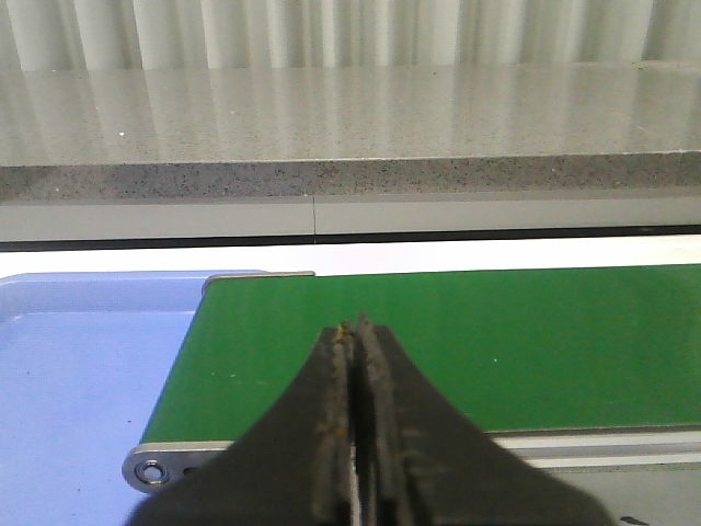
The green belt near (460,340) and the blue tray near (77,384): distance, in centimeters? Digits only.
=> 26.9
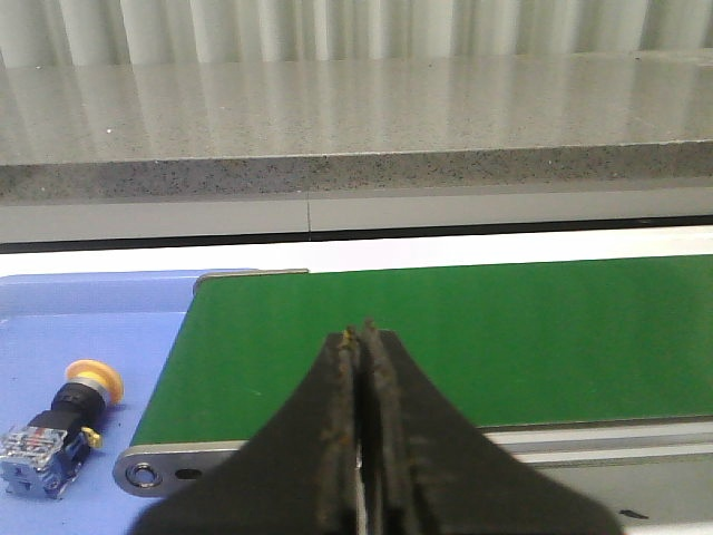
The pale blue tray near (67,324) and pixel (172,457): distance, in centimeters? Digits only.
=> 25.7
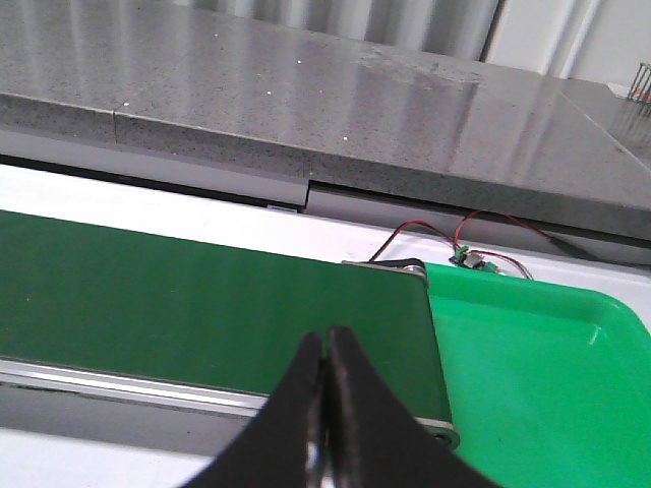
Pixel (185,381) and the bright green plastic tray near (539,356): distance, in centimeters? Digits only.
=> 33.7
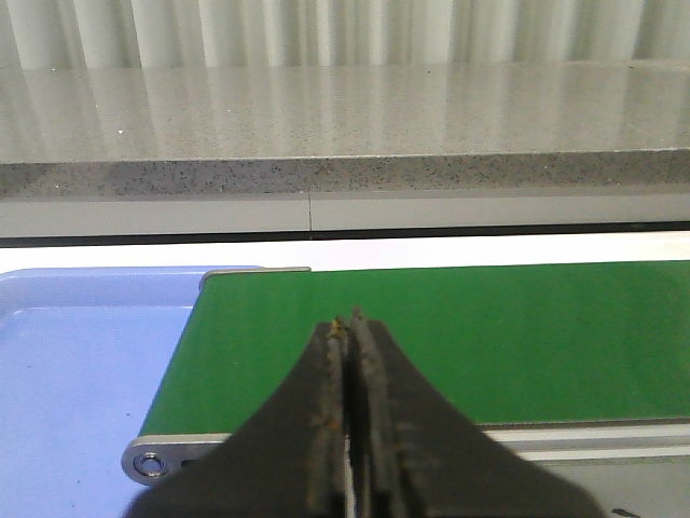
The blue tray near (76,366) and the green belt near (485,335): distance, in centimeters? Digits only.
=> 29.4
